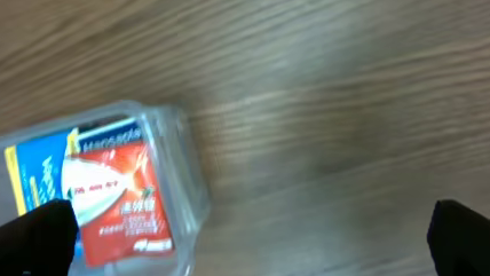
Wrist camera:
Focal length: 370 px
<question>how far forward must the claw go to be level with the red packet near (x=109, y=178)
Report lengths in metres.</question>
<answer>About 0.153 m.</answer>
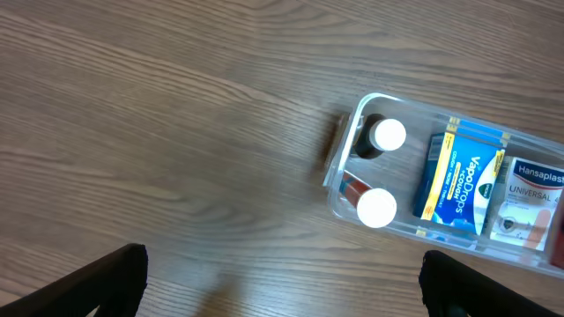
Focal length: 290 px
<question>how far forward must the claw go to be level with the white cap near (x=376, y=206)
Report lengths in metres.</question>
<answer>About 0.132 m.</answer>
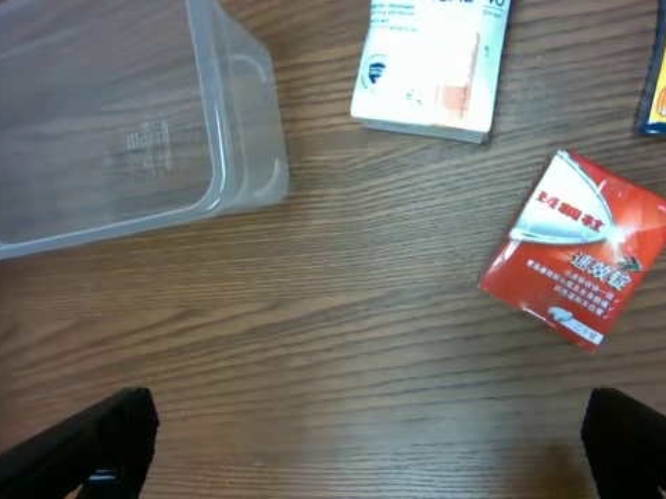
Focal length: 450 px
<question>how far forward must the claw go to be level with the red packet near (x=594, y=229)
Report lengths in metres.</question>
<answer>About 0.146 m.</answer>
